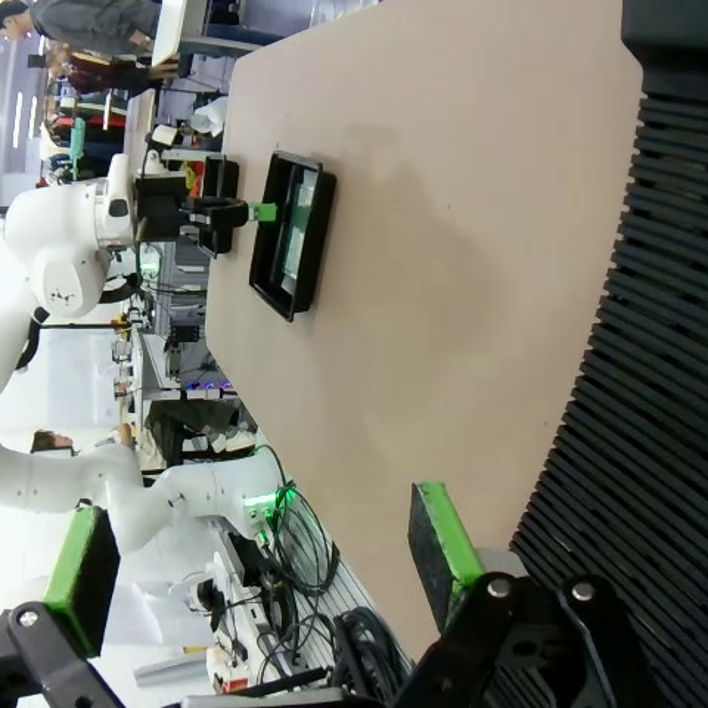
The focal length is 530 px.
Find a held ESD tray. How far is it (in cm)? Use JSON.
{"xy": [319, 224], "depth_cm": 59.3}
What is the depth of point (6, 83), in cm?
504.7
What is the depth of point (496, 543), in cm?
35.6
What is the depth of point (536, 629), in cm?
8.7
